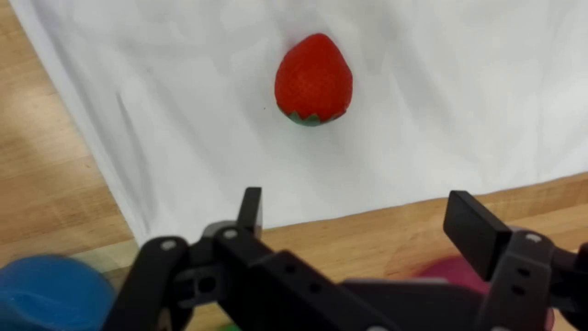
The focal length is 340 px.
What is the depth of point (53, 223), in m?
0.264
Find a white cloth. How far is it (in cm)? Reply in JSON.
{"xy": [184, 114], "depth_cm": 22.3}
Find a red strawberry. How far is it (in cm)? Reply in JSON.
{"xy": [314, 78], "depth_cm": 18.0}
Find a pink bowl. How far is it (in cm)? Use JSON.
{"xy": [452, 271], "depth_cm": 29.7}
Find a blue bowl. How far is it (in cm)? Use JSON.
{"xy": [50, 294], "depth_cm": 25.3}
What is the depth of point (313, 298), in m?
0.079
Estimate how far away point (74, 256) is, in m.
0.283
